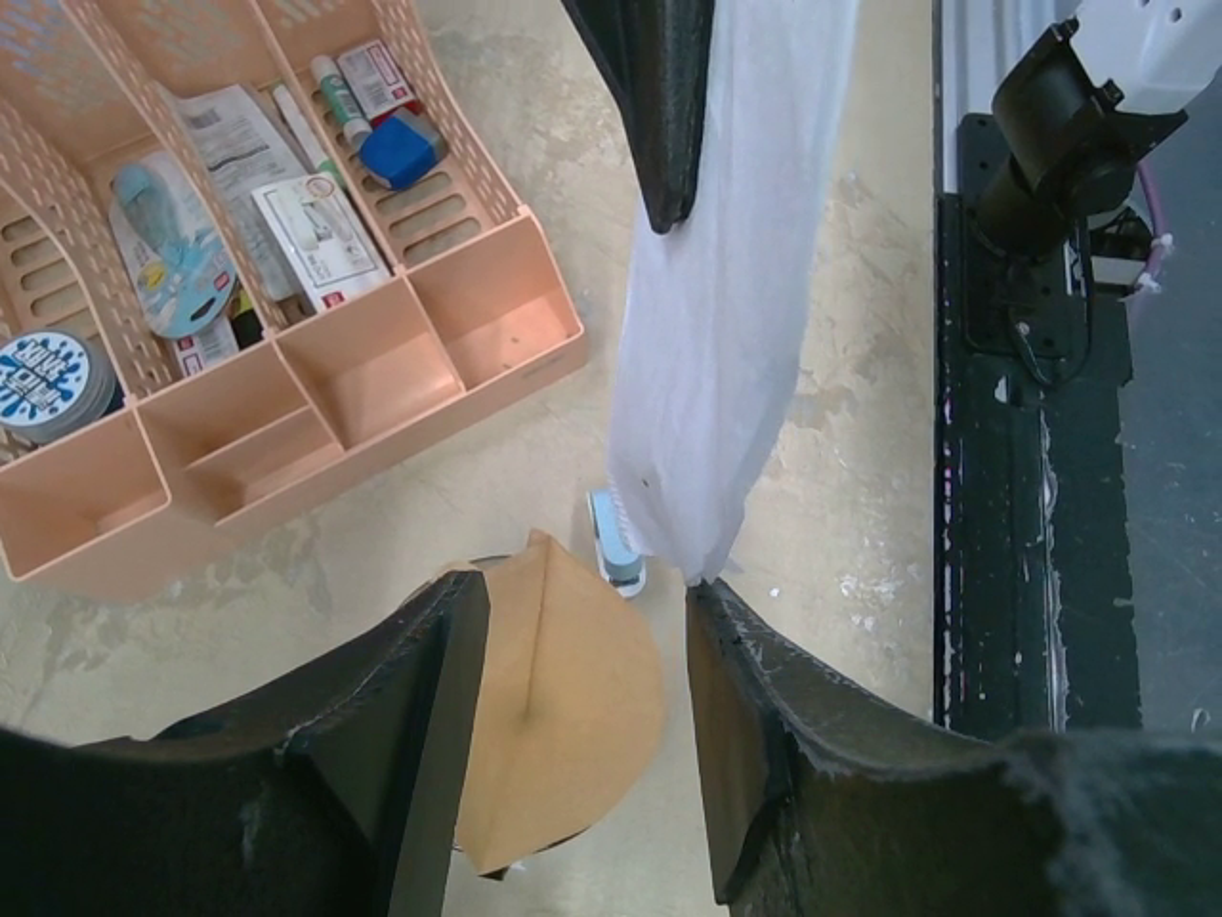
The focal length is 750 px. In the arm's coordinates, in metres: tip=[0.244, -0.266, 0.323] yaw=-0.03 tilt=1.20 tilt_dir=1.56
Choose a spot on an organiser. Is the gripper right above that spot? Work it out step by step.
Organiser: at (214, 457)
Spot straight below the gripper: (607, 666)
Offset right in the picture ≈ -0.227 m
Offset up in the picture ≈ 0.124 m
Picture right, in the arm's axes = (cos(yaw), sin(yaw)) = (cos(-0.03), sin(-0.03)) = (1.000, -0.030)
Picture up, in the arm's axes = (-sin(yaw), cos(yaw)) = (0.030, 1.000)
Move = offset right × picture right + offset up × picture up = -0.227 × (1.000, -0.030) + 0.124 × (0.030, 1.000) = (-0.223, 0.131) m
Goal = tip + move = (0.244, -0.266) + (-0.223, 0.131) = (0.021, -0.135) m
Distance to move = √((-0.223)² + 0.131²) = 0.259 m
Lined up (within 0.02 m)? 0.259 ≥ 0.02, so no
